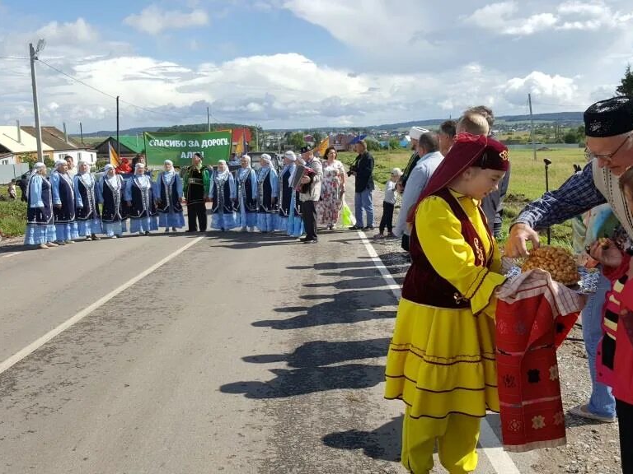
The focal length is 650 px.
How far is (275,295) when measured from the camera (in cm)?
862

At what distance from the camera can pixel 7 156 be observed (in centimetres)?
6813

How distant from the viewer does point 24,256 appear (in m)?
13.1

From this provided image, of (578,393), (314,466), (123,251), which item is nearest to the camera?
(314,466)

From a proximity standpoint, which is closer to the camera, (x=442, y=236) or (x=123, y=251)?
(x=442, y=236)

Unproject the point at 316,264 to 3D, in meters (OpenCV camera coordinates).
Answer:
(-0.01, 0.47, 11.07)

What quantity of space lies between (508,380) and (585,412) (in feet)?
6.43

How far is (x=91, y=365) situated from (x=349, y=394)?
2427mm

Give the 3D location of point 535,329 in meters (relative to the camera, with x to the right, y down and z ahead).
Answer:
(0.91, 0.39, 2.71)

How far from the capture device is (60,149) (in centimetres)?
7838

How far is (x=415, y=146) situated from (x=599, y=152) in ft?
15.1

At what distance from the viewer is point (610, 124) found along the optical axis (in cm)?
292

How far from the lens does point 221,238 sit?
15.1m

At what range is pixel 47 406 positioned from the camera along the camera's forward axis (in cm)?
493

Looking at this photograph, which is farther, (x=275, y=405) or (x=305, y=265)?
(x=305, y=265)

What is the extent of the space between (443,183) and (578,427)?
7.40 feet

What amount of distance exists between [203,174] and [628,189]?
14.6 metres

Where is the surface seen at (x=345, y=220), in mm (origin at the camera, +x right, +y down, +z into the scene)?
(724, -398, 16112)

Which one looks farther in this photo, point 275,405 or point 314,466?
point 275,405

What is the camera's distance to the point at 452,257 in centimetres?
292

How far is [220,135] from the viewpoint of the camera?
2153 cm

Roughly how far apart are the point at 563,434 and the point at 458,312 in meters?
0.72

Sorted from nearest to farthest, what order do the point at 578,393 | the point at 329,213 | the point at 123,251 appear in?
the point at 578,393 → the point at 123,251 → the point at 329,213
